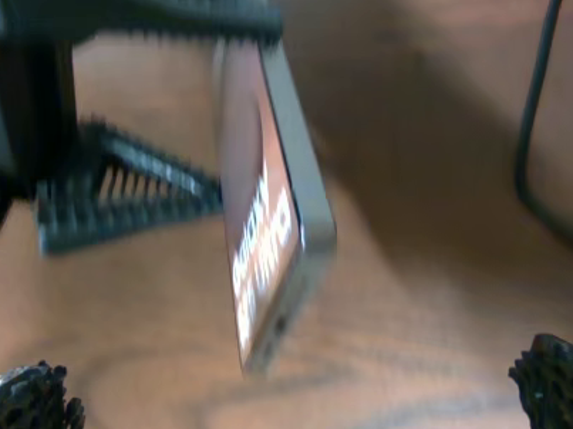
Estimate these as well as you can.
depth reading for the spot at 243,16 (mm)	127
depth reading for the spot at 367,110 (mm)	270
depth reading for the spot at 489,324 (mm)	201
depth reading for the spot at 361,191 (mm)	254
depth reading for the spot at 46,29 (mm)	111
depth reading for the spot at 90,306 (mm)	334
the spot at 370,137 range from camera (mm)	263
